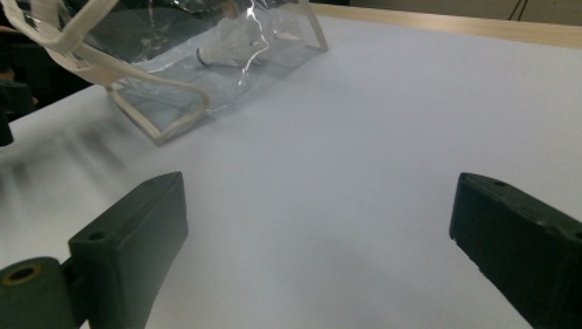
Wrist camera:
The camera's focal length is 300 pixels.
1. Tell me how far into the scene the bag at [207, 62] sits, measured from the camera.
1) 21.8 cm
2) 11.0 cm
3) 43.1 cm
3) 43.1 cm
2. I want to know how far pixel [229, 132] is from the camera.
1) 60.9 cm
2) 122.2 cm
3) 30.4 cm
3) 30.4 cm
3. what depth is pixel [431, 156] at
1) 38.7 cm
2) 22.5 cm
2) 22.5 cm
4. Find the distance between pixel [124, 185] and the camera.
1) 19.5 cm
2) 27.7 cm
2) 27.7 cm
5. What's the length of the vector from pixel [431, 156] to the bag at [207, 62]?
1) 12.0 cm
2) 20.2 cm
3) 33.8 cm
3) 33.8 cm
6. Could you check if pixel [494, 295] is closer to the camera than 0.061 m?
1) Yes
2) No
2) No
